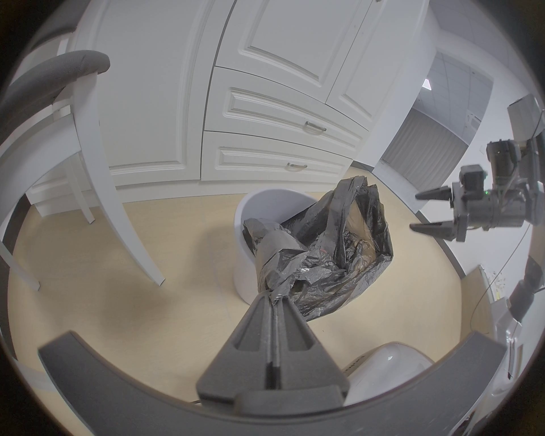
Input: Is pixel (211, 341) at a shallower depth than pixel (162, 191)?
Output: yep
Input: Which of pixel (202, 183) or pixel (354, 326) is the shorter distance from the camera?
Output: pixel (354, 326)
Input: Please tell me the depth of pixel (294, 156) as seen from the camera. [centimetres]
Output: 59.1 centimetres
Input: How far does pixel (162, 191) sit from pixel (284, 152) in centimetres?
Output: 48.7 centimetres
